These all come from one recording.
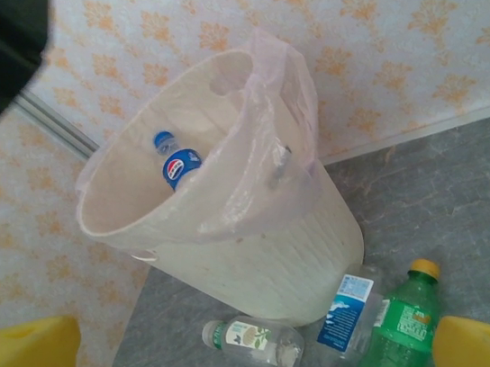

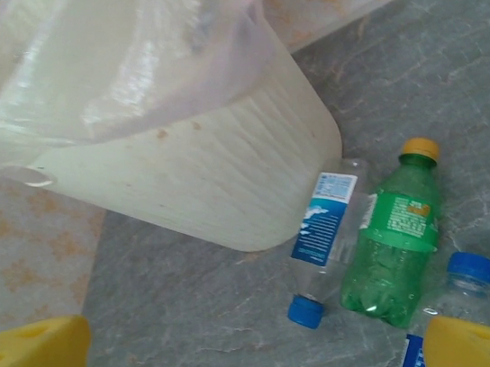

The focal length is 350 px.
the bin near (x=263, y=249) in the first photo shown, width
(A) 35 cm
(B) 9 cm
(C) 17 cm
(A) 35 cm
